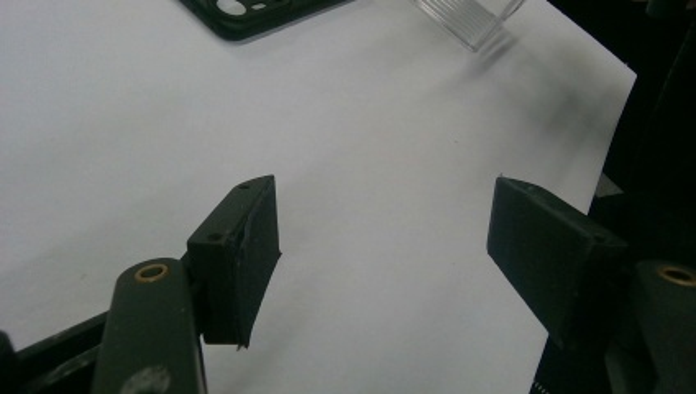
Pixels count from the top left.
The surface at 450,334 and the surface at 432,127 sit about 14 cm from each other.
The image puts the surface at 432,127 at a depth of 26 cm.
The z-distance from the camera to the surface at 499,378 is 18 cm.
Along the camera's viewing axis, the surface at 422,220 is 21 cm out.
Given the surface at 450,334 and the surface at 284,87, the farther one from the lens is the surface at 284,87.
